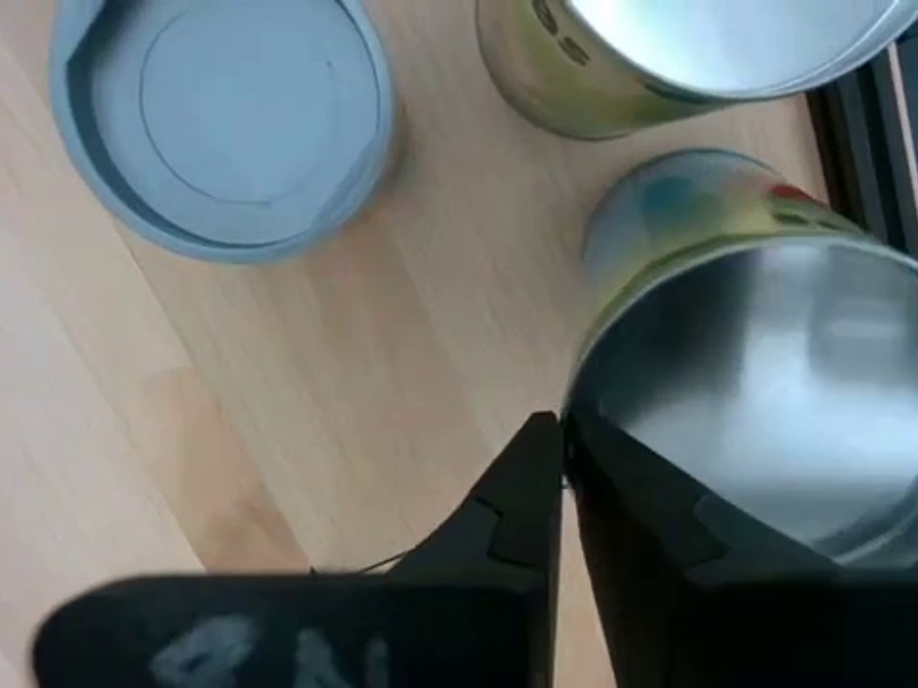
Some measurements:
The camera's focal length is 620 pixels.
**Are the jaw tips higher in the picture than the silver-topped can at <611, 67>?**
no

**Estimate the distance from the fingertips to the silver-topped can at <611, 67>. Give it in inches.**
2.5 in

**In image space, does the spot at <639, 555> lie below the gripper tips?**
yes

